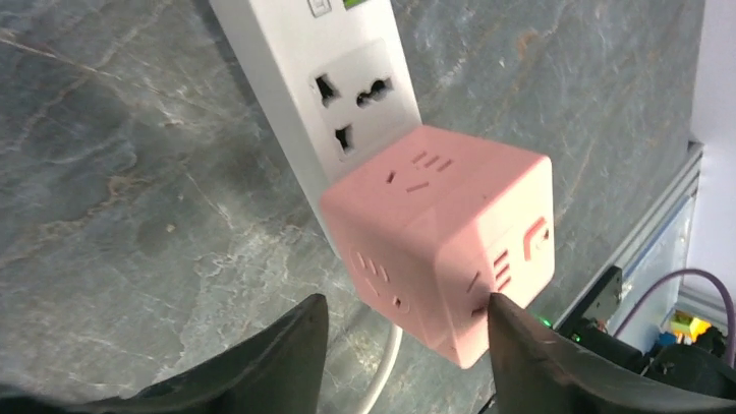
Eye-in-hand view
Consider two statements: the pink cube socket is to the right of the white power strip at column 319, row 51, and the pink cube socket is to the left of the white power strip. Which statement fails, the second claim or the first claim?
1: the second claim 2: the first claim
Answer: 1: the second claim
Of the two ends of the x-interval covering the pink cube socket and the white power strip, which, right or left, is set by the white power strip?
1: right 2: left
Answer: 2: left
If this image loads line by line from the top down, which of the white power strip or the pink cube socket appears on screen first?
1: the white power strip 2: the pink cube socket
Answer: 1: the white power strip
